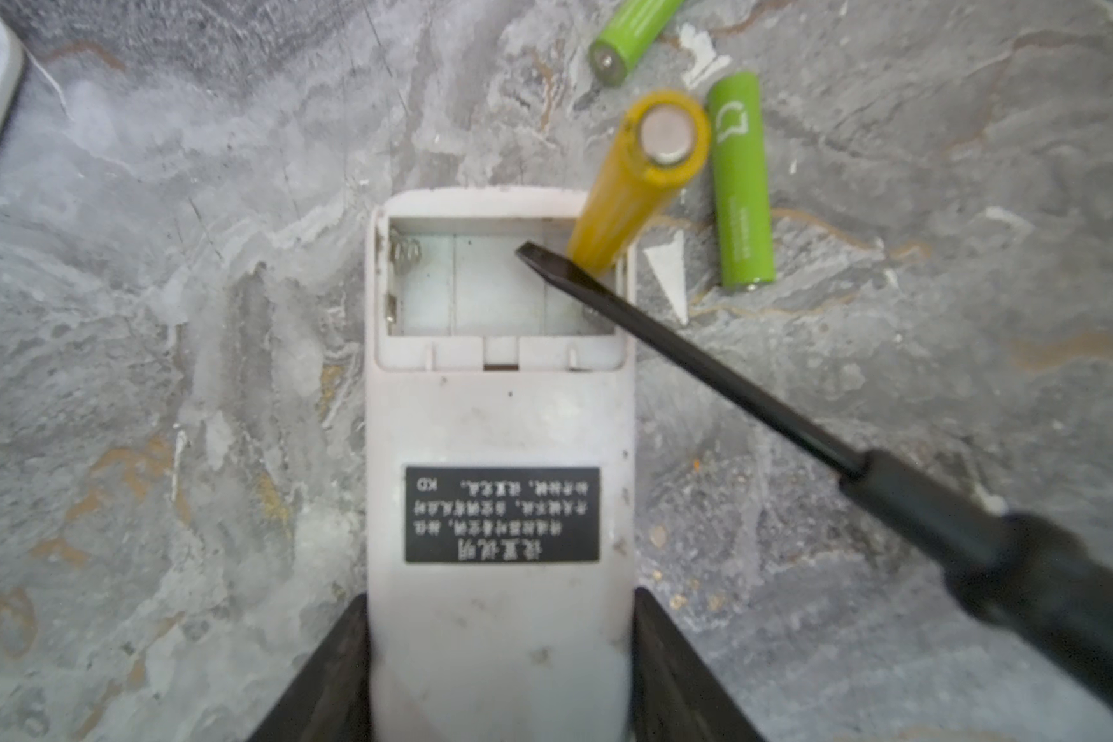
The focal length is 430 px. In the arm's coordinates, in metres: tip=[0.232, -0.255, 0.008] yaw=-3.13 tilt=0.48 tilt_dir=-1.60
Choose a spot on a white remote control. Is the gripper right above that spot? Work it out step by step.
White remote control: pixel (500, 408)
Going straight down, the gripper lands at: (495, 620)
Error right in the image ~ 0.001 m
Error up in the image ~ 0.044 m
Image right, in the arm's axes = (cos(yaw), sin(yaw)) = (cos(-3.13), sin(-3.13)) = (-1.000, -0.012)
Image up, in the arm's axes = (-sin(yaw), cos(yaw)) = (0.012, -1.000)
Move = error right * image right + error up * image up = 0.001 * (-1.000, -0.012) + 0.044 * (0.012, -1.000) = (0.000, -0.044) m
Target = tip + move = (0.232, -0.255) + (0.000, -0.044) = (0.232, -0.299) m
Distance to move = sqrt(0.000**2 + (-0.044)**2) = 0.044 m
Lined up (within 0.02 m)? 0.044 >= 0.02, so no
